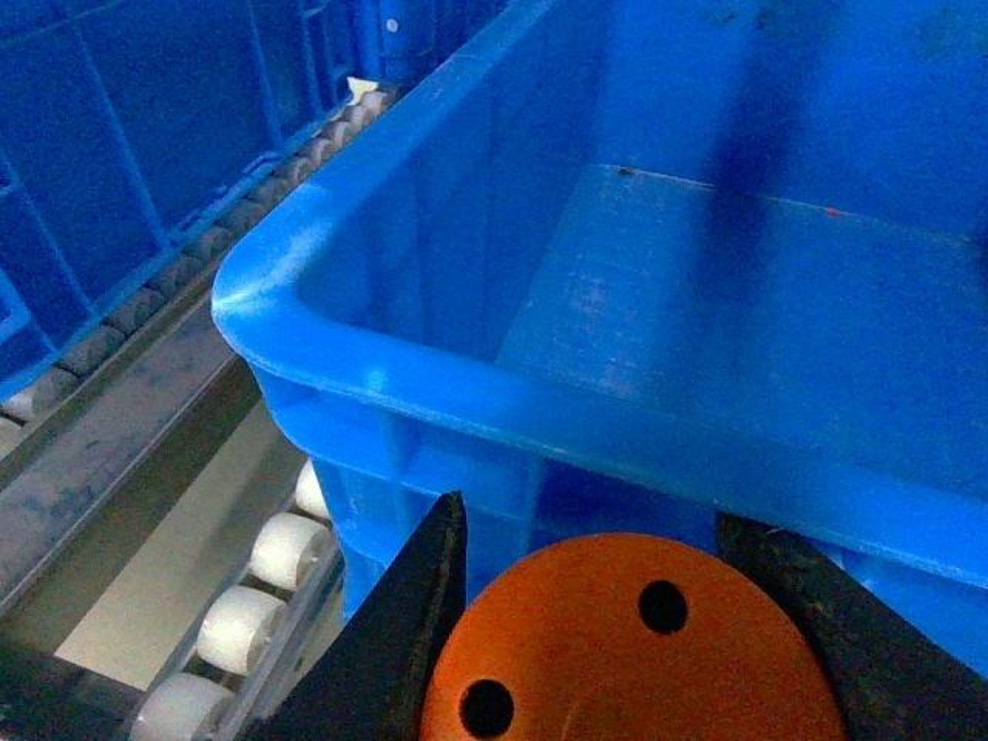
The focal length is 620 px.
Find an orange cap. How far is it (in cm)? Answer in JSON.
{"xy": [633, 650], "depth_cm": 6.8}
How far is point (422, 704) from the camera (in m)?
0.064
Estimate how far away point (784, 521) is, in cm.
9.2
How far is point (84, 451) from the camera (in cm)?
26.4
